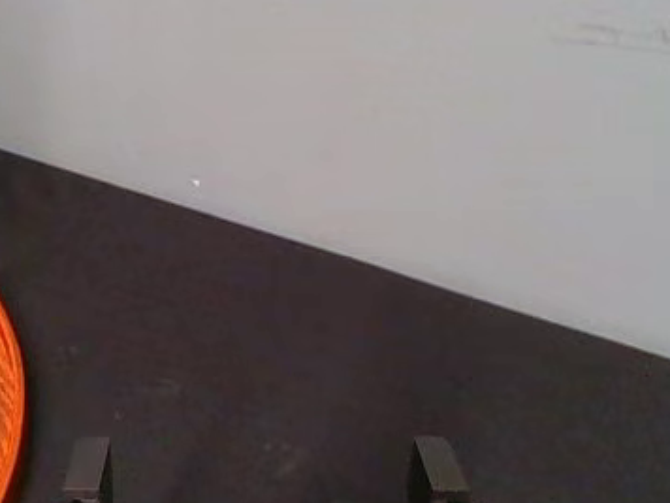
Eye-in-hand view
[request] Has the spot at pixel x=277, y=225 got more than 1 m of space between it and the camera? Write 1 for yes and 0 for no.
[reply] 0
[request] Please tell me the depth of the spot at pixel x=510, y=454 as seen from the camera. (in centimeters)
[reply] Approx. 32.4 cm
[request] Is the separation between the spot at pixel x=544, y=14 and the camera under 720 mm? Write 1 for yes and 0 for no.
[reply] 1
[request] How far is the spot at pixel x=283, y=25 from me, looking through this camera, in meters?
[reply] Approx. 0.376 m
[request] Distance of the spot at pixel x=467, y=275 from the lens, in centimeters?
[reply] Approx. 41.4 cm
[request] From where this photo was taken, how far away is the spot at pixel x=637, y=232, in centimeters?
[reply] Approx. 37.0 cm
